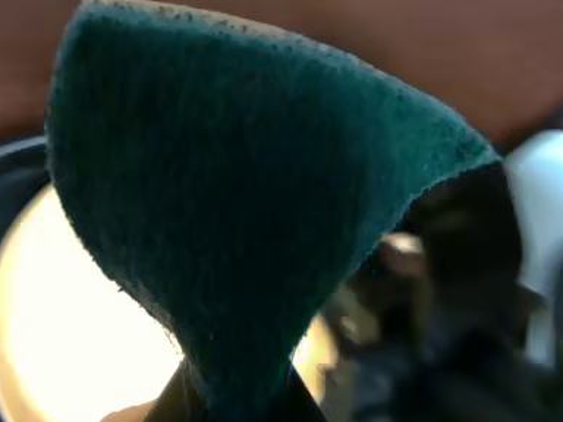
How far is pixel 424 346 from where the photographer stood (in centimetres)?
19.1

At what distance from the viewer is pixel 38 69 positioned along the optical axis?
0.25 metres

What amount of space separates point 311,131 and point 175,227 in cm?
2.4

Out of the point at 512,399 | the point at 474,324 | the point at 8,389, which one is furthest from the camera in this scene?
the point at 8,389

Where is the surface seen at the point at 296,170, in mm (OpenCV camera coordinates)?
(2, -6, 70)

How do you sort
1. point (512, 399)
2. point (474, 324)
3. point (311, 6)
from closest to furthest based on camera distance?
point (512, 399) < point (474, 324) < point (311, 6)

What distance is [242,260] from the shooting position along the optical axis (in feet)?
0.23

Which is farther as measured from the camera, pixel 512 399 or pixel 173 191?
pixel 512 399

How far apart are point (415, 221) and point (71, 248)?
0.17 metres

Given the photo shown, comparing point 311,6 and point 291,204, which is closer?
point 291,204

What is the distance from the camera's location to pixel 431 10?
0.36 m

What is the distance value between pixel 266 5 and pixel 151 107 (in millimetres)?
270

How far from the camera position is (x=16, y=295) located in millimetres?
232

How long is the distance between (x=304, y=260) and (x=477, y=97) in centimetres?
34.9

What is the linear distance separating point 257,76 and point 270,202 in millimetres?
18

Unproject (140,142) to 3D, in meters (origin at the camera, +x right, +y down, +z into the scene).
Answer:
(-0.021, -0.010, 0.068)

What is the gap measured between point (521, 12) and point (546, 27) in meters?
0.03

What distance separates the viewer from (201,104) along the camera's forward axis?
0.221 ft

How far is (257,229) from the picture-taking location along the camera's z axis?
70 millimetres

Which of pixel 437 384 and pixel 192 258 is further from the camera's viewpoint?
pixel 437 384

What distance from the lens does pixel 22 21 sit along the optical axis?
24.9cm

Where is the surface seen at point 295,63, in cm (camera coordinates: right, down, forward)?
(0.2, -2.1, 6.9)

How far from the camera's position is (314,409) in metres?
0.07
